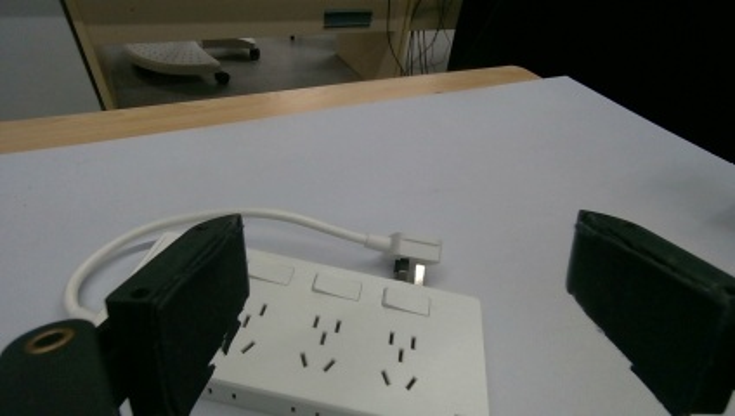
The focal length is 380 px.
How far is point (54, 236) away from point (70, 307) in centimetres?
8.0

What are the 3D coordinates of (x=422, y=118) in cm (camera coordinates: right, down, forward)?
(6.6, -11.0, 46.1)

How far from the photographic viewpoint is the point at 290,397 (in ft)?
0.610

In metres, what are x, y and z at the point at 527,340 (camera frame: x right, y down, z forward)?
(0.108, 0.090, 0.254)

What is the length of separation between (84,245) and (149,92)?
1640mm

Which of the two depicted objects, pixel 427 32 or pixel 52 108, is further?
pixel 427 32

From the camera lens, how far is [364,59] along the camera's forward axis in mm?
1959

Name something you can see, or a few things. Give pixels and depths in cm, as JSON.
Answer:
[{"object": "plug", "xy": [408, 250], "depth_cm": 25.6}]

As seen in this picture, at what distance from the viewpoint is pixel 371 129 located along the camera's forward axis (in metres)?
0.429

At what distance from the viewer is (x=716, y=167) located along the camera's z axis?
0.477 m

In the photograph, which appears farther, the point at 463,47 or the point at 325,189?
the point at 463,47

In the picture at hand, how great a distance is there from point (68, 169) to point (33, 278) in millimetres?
116

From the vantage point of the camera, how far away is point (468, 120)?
47.6cm

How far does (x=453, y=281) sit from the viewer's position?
28.3 centimetres

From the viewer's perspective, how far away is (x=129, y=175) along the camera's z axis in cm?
31.8

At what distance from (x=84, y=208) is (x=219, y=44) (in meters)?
1.995

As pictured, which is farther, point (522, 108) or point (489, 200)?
point (522, 108)

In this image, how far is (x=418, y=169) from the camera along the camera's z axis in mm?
383
